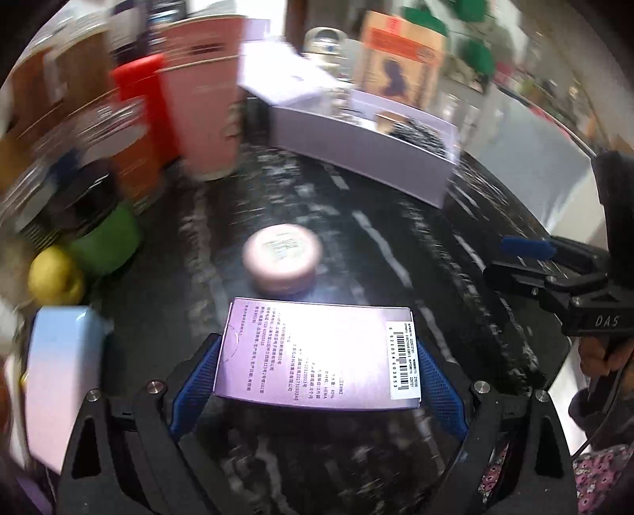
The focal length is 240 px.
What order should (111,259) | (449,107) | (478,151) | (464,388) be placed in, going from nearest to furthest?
(464,388), (111,259), (449,107), (478,151)

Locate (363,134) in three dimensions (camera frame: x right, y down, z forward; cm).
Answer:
(5.1, -14.2, 22.7)

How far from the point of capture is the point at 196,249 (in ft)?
0.557

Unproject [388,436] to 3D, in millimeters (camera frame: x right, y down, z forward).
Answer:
(40, 92, 106)

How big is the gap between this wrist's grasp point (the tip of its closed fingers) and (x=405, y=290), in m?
0.077

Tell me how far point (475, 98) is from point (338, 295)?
2.434 metres

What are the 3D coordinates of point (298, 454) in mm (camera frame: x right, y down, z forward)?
(-9, 96, 97)

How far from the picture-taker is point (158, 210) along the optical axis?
193mm

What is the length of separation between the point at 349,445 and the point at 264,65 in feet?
1.459

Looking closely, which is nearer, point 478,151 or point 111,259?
point 111,259

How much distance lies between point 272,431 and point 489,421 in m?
0.101

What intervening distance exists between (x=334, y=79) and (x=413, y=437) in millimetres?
512

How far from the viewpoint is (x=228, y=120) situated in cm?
19.2

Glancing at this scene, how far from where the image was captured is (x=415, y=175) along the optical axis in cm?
23.1

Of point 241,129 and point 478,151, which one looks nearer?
point 241,129

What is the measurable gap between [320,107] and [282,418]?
0.408 metres

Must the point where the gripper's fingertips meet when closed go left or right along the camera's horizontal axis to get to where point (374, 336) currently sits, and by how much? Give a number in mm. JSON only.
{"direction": "right", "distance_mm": 27}

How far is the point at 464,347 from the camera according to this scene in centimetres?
14.1

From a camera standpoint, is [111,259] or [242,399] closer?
[242,399]

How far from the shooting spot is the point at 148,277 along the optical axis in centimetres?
15.0

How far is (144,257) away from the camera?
6.28 inches

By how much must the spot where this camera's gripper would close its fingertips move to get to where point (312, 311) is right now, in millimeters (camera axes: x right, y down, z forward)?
(-2, -15, -18)

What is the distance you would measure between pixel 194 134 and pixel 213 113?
0.027 metres

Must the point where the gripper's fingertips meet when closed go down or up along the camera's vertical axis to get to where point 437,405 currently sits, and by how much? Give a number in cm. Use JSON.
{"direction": "down", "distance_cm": 1.9}

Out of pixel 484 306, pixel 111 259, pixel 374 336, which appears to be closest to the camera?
pixel 374 336

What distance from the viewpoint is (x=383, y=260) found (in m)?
0.181

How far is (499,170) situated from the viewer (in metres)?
0.676
